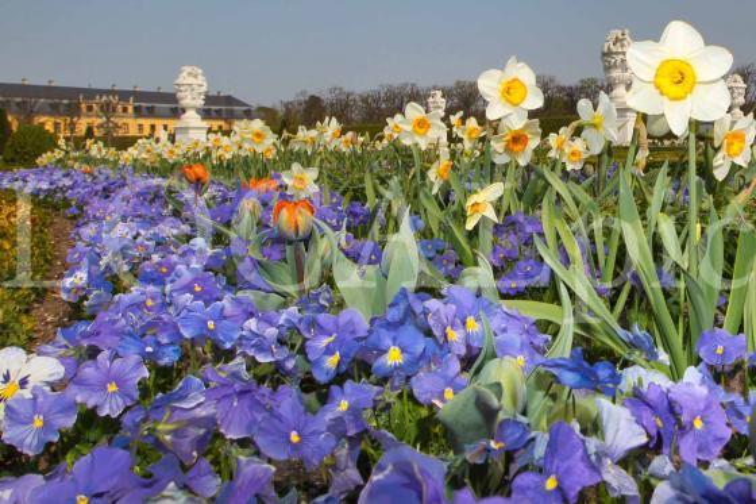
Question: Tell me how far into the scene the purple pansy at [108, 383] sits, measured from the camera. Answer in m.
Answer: Roughly 0.702 meters.

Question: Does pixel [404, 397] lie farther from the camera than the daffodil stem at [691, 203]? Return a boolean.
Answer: False

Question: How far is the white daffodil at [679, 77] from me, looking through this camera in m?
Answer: Roughly 0.812 meters.

